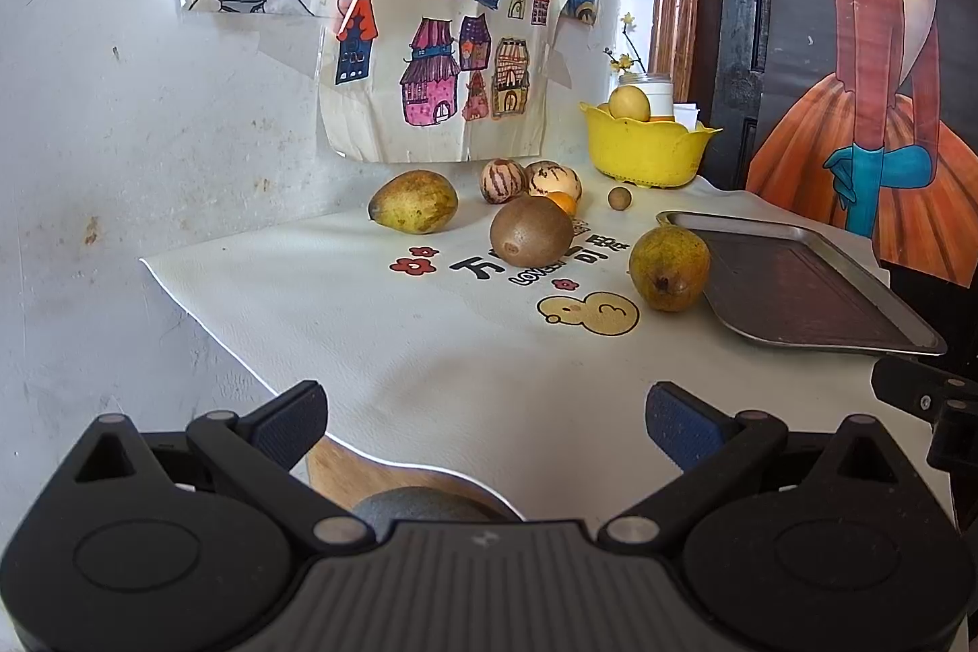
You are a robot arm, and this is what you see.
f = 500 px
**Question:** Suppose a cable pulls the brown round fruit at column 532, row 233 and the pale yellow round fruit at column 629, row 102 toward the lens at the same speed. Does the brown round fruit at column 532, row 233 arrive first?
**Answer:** yes

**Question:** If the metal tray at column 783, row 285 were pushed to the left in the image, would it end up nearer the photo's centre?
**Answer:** yes

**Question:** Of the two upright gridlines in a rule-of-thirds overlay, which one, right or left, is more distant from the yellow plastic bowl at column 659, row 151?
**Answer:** left

